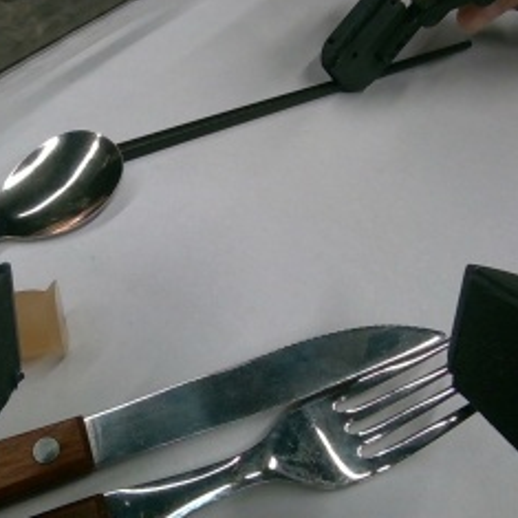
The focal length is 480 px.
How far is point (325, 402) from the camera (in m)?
0.128
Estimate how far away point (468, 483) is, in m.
0.122
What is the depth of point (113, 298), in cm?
15.0
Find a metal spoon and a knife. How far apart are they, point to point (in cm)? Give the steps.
Metal spoon: at (60, 186), depth ~ 16.8 cm
Knife: at (47, 457), depth ~ 11.3 cm
Offset across the image ~ 7.3 cm
Depth offset = 16.8 - 11.3 = 5.5 cm
Straight-line distance = sqrt(offset across the image**2 + depth offset**2) = sqrt(7.3**2 + 5.5**2) = 9.1 cm
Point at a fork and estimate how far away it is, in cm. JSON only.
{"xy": [322, 450], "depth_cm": 12.0}
